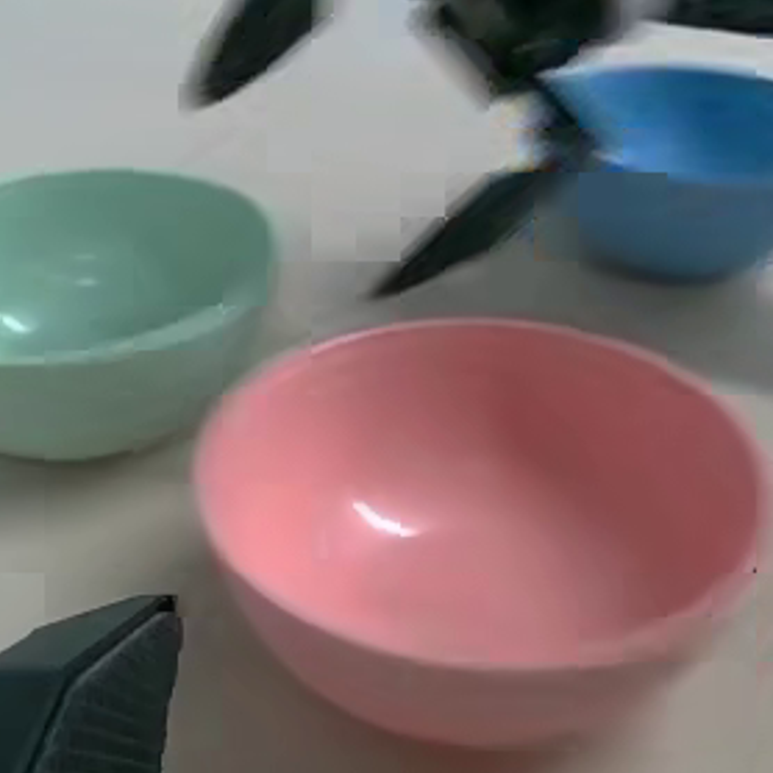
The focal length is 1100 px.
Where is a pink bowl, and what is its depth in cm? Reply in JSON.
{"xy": [471, 515], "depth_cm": 29.8}
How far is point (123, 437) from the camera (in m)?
0.316
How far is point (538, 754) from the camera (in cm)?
24.1
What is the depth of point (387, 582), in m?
0.283
